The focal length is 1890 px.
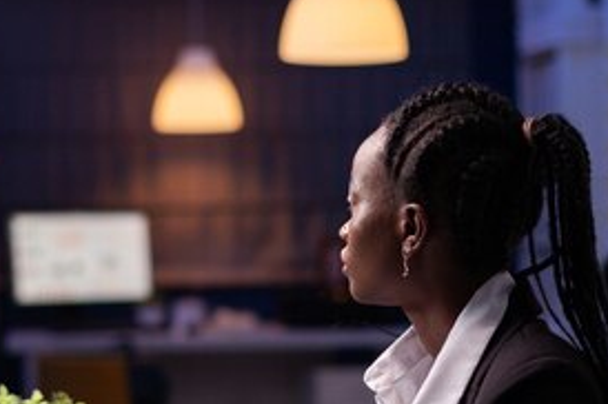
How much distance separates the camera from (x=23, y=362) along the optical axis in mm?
8540

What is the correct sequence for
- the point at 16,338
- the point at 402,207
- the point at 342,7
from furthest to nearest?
the point at 16,338, the point at 342,7, the point at 402,207

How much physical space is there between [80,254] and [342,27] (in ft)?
7.85

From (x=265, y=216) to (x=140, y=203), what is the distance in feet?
2.10

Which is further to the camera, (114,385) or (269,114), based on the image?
(269,114)

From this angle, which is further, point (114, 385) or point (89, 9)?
point (89, 9)

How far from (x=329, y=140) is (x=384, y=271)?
7678 millimetres

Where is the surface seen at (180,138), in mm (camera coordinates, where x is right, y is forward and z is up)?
(-628, 9620, 322)

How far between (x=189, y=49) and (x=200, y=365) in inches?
57.9

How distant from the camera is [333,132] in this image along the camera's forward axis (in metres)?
9.70

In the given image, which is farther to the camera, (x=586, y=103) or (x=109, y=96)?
(x=109, y=96)

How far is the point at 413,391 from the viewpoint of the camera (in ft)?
6.97

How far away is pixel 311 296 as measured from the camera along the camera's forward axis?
8348 millimetres

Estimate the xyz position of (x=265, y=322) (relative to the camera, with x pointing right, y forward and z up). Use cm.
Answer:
(-18, 877, -56)

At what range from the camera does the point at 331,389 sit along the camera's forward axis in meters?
7.57

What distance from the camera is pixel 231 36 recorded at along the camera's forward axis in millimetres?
9632

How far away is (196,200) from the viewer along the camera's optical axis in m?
9.63

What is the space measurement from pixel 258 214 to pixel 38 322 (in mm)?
1756

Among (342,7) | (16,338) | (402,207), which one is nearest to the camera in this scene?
(402,207)

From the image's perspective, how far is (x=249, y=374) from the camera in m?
8.16

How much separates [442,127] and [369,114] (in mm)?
7723

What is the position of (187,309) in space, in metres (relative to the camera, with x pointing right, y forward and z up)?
(-0.51, 8.17, -0.47)

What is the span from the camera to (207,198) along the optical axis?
9.64 metres
